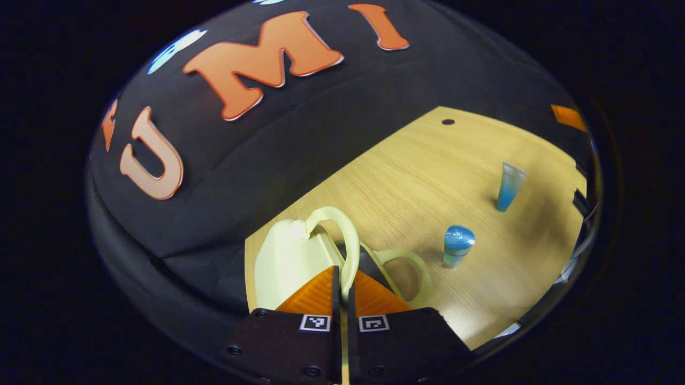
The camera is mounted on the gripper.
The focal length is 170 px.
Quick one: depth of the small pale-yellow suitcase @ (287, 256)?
about 15.0 cm

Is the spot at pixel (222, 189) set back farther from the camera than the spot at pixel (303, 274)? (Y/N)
Y

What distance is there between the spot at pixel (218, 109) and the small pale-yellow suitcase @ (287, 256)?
about 47.4 cm

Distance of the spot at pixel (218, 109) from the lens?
about 31.9 cm

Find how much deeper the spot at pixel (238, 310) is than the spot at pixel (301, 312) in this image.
about 53.3 cm

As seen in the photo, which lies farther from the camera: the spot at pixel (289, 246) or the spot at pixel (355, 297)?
the spot at pixel (289, 246)

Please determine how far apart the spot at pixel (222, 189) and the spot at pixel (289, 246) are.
about 48.4 cm

